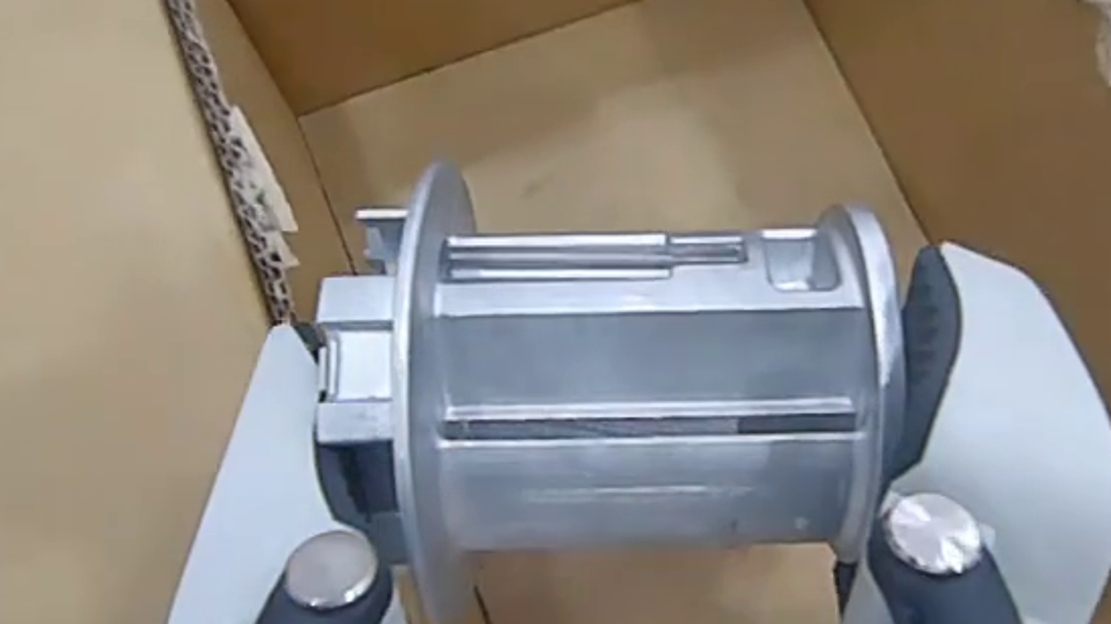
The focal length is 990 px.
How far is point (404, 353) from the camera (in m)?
0.099
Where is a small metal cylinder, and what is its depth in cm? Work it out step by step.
Position in the image: (556, 392)
Endpoints: (322, 388), (901, 398)
Apparent size = √((901 - 322)² + (398 - 388)²) = 579 px
True size ≈ 6.1 cm
Depth = focal length × true size / apparent size = 990 × 6.1 / 579 = 10.4 cm
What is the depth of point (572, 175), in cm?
39.1
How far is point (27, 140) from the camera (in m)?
0.215
